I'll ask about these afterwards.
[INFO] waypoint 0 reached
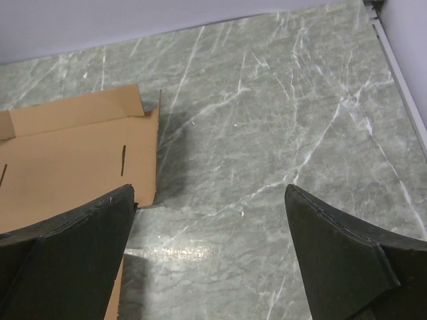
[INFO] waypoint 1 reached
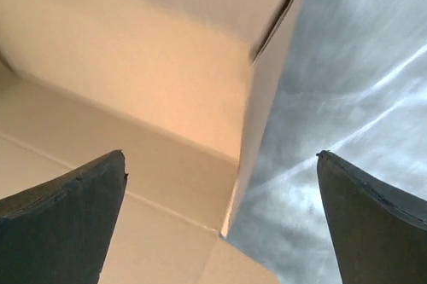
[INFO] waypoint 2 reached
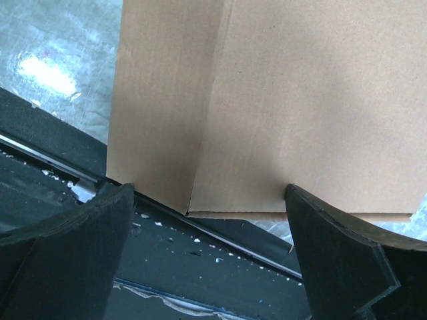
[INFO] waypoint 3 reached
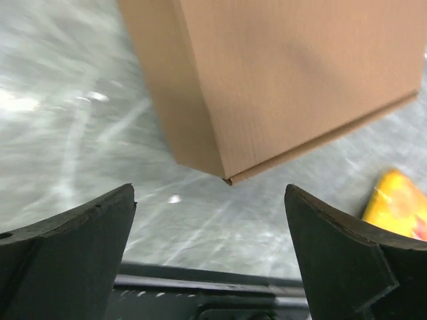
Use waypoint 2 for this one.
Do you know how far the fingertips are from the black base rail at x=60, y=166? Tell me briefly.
The distance separating the black base rail at x=60, y=166 from the fingertips is 0.103 metres.
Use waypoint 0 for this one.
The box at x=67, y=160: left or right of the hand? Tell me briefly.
Measured against the claw, the box at x=67, y=160 lies left.
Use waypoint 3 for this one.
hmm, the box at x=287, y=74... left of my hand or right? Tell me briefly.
The box at x=287, y=74 lies to the gripper's right.
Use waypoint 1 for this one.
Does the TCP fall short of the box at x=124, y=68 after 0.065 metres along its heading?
yes
